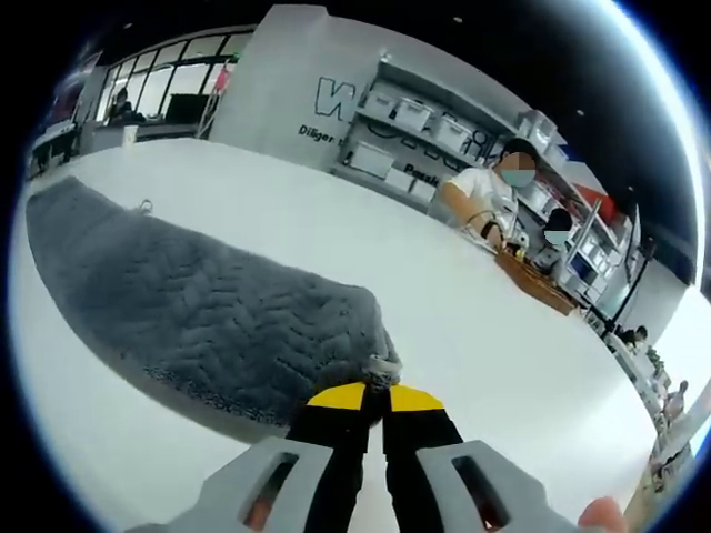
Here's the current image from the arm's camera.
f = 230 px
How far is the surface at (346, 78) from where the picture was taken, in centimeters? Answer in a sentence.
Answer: Looking through the camera, the surface at (346, 78) is about 193.2 centimeters away.
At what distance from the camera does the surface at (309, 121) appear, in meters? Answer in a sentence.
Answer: The surface at (309, 121) sits 2.190 meters from the camera.
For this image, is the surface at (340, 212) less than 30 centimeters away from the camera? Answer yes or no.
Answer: No.
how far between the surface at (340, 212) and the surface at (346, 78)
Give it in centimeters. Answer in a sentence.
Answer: The surface at (340, 212) and the surface at (346, 78) are 252.4 centimeters apart.
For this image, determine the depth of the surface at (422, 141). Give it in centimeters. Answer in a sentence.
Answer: The distance from the camera to the surface at (422, 141) is 230.7 centimeters.
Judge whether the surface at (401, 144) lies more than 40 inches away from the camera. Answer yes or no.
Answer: Yes.
